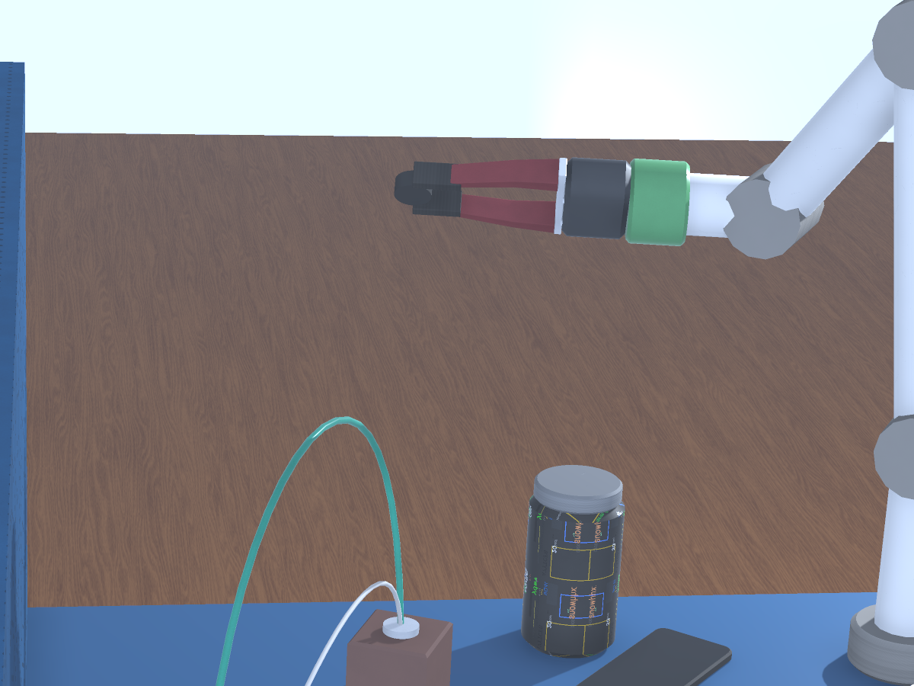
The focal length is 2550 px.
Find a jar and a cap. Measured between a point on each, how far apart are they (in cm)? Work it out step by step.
Jar: at (573, 561), depth ≈ 196.0 cm
Cap: at (408, 191), depth ≈ 205.8 cm
Gap across the image ≈ 31.7 cm
Depth gap = 205.8 - 196.0 = 9.8 cm
Distance = sqrt(gap across the image^2 + depth gap^2) = sqrt(31.7^2 + 9.8^2) = 33.2 cm
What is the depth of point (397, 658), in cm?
170.3
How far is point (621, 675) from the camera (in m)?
1.95
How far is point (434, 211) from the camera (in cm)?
207.6
